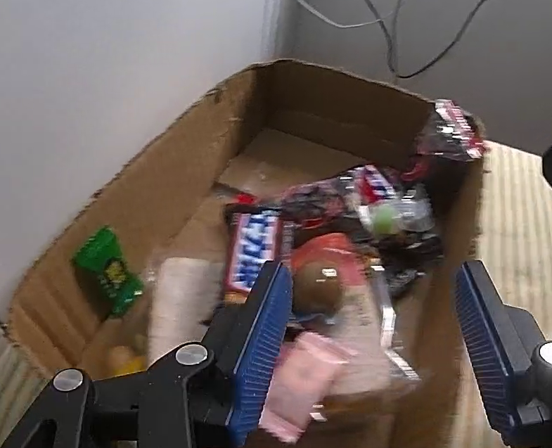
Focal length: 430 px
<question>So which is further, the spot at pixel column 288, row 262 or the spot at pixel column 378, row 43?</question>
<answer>The spot at pixel column 378, row 43.</answer>
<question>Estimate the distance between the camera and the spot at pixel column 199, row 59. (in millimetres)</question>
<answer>392 mm.</answer>
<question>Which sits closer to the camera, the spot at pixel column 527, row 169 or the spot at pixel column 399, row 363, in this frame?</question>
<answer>The spot at pixel column 399, row 363.</answer>
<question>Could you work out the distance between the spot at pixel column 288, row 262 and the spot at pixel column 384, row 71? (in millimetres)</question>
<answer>571 mm.</answer>
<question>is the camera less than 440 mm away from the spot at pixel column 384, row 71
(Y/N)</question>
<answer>N.</answer>
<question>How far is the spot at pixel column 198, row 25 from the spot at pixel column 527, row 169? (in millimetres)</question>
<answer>325 mm.</answer>
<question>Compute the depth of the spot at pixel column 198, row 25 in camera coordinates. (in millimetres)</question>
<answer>365 mm.</answer>
